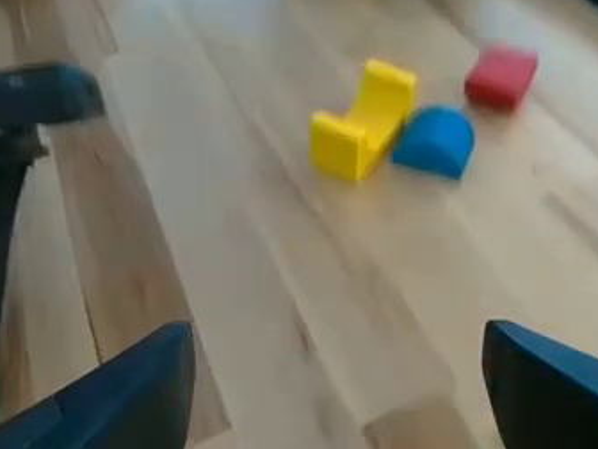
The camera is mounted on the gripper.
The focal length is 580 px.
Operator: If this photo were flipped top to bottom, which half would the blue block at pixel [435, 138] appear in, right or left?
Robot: Right
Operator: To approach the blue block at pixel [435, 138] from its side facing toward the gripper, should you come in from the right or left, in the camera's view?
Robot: Left
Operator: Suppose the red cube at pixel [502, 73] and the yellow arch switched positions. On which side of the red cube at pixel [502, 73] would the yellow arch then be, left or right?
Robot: Right
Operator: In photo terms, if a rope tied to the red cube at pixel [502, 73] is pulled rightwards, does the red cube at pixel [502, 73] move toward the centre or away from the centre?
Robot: Away from the centre
